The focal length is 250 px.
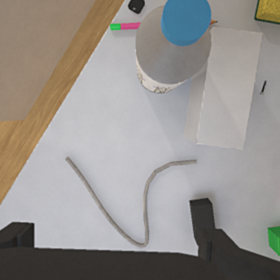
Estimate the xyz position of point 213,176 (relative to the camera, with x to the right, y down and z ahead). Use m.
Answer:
(0.109, 0.055, 0.375)

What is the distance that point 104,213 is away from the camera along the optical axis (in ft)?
1.228

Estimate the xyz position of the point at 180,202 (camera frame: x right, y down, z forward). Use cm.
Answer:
(6.1, 9.3, 37.9)

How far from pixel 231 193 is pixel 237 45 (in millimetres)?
212

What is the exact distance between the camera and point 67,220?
1.253 feet

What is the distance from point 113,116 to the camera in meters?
0.365

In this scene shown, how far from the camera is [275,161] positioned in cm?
37.3

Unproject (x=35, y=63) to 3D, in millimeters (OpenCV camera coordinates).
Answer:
(-405, -297, 965)

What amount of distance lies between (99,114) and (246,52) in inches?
8.04

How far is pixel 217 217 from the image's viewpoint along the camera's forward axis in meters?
0.382

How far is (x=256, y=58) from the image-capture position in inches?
10.84

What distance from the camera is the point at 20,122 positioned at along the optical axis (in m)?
1.192

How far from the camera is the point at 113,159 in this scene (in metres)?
0.372

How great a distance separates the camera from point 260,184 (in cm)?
37.6
